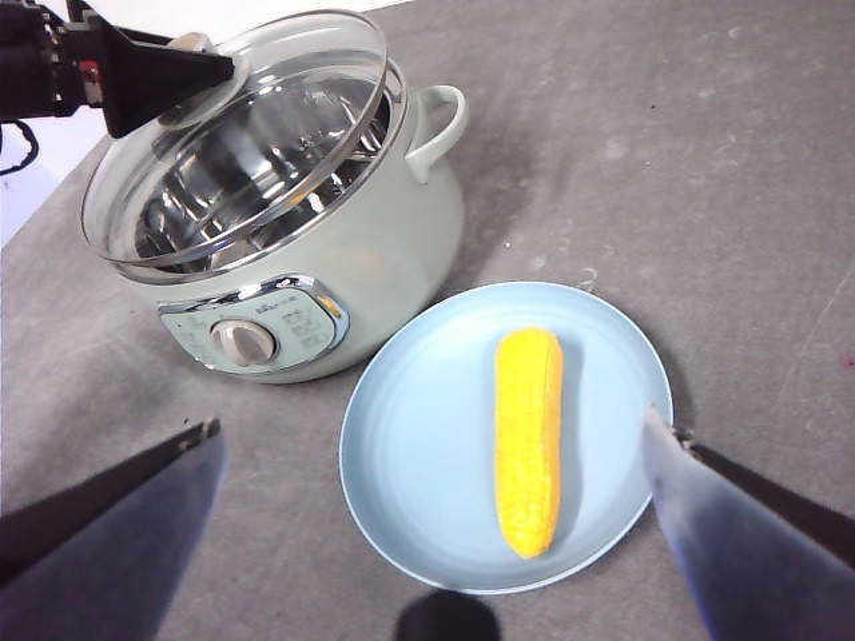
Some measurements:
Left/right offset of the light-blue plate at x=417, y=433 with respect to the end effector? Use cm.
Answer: That's 1.3 cm to the left.
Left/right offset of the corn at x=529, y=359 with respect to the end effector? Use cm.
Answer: That's 5.4 cm to the right.
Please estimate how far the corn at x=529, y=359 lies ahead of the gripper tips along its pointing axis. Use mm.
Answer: Roughly 204 mm ahead of the tips.
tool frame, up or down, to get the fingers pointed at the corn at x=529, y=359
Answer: Move the gripper down.
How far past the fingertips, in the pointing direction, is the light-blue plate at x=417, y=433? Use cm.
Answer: 22.2 cm from the fingertips.
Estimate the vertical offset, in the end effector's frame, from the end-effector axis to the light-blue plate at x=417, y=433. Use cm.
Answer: It's 13.9 cm down in the gripper's frame.
